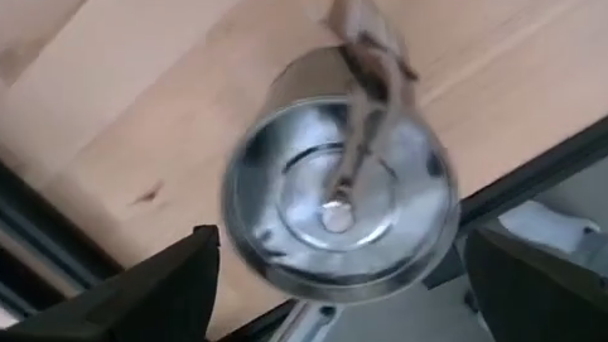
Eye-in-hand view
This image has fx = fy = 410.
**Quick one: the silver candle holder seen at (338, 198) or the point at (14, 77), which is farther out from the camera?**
The point at (14, 77)

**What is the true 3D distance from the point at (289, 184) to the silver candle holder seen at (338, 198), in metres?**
0.018m

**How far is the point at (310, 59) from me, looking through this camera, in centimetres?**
19.1cm

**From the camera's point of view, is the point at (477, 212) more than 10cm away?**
Yes

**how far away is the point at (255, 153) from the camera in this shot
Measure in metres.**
0.129m

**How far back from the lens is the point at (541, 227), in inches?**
38.8in

